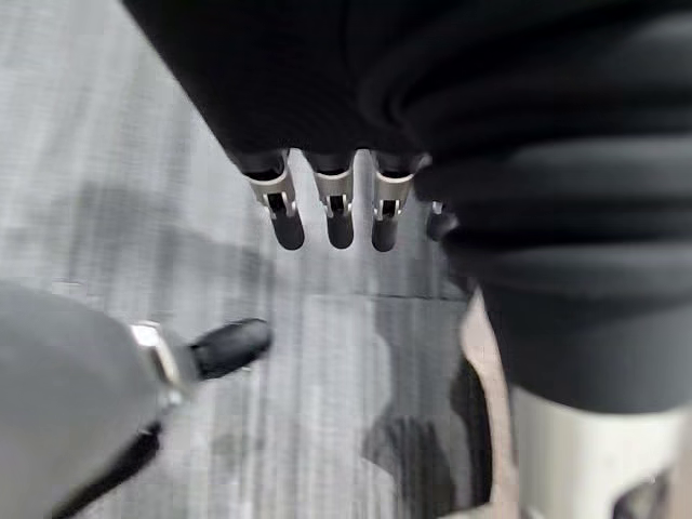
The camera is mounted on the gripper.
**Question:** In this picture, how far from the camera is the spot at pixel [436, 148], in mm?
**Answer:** Estimated at 66 millimeters.

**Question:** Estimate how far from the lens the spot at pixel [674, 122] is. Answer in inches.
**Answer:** 1.8 inches, roughly.

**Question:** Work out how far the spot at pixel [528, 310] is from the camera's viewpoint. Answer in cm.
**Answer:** It's 6.4 centimeters away.

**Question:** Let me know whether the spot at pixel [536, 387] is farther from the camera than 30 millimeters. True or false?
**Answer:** True.

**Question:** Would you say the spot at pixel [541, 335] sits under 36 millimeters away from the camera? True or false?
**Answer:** False.

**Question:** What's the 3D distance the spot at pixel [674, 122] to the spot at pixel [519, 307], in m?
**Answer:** Looks like 0.037 meters.

